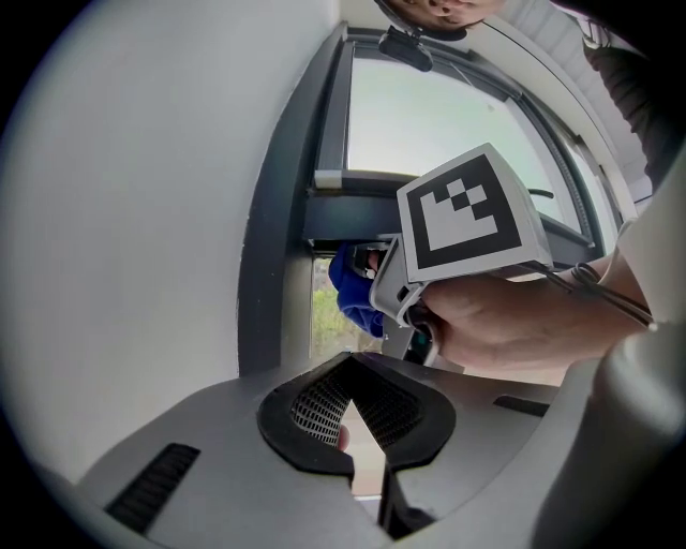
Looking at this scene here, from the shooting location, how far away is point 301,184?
0.543 feet

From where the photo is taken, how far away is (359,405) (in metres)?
0.074

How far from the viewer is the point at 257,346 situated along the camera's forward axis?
0.409ft

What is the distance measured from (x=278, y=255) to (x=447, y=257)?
5.26 inches

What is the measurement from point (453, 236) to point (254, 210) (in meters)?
0.173

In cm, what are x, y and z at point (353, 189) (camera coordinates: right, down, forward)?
(0.8, -10.6, 19.9)

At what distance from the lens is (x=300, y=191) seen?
0.164 m

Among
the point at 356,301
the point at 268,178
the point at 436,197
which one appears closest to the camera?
the point at 436,197

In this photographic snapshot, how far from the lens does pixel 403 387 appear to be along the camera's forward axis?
49 mm

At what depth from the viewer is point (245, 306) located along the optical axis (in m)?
0.129

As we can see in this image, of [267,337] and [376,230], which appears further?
[376,230]

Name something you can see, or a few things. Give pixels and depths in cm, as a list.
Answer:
- cloth (353,291): 20.8 cm

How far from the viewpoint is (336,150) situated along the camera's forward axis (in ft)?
0.617

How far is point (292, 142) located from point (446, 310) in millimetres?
235

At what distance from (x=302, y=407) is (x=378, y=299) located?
102mm

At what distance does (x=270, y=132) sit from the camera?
15.2 cm

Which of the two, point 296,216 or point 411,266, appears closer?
point 411,266

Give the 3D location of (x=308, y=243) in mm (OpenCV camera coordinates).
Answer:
(-53, -36, 217)
